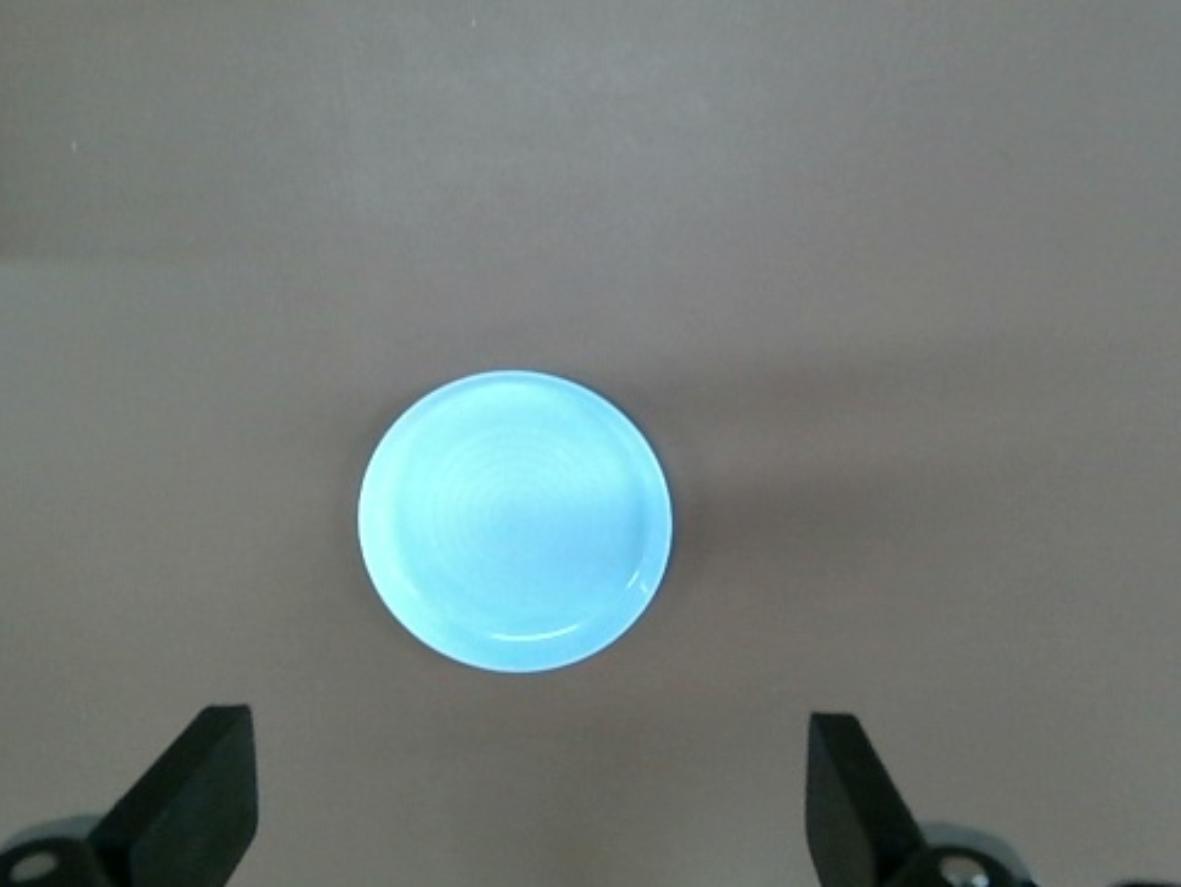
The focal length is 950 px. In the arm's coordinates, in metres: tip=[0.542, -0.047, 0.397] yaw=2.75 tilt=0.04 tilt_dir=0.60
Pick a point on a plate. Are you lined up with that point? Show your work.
Plate: pixel (512, 498)
Where the gripper would land: (591, 396)
Gap right in the picture ≈ -0.049 m
Gap up in the picture ≈ -0.062 m
Picture right, in the arm's axes = (cos(yaw), sin(yaw)) = (cos(2.75), sin(2.75)) = (-0.924, 0.382)
Picture up, in the arm's axes = (-sin(yaw), cos(yaw)) = (-0.382, -0.924)
Move = gap right × picture right + gap up × picture up = -0.049 × (-0.924, 0.382) + (-0.062) × (-0.382, -0.924) = (0.069, 0.039) m
Target = tip + move = (0.542, -0.047) + (0.069, 0.039) = (0.611, -0.008) m
Length of the move = √(0.069² + 0.039²) = 0.079 m
Lined up (within 0.02 m)? 0.079 ≥ 0.02, so no
